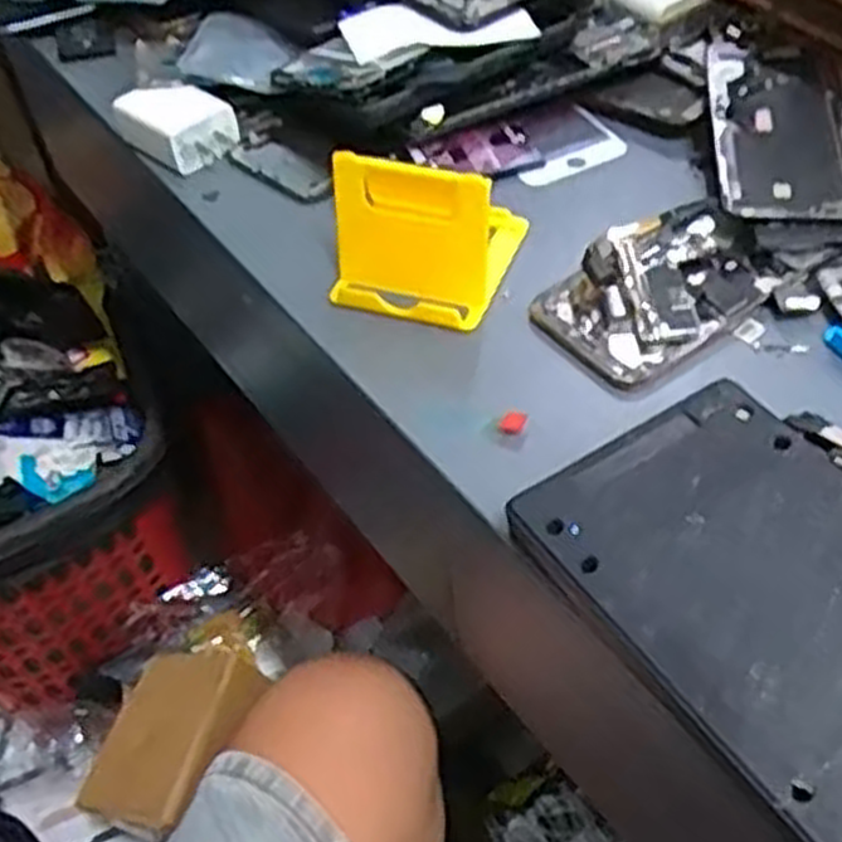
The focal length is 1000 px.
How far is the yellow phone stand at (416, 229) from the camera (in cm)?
44.4
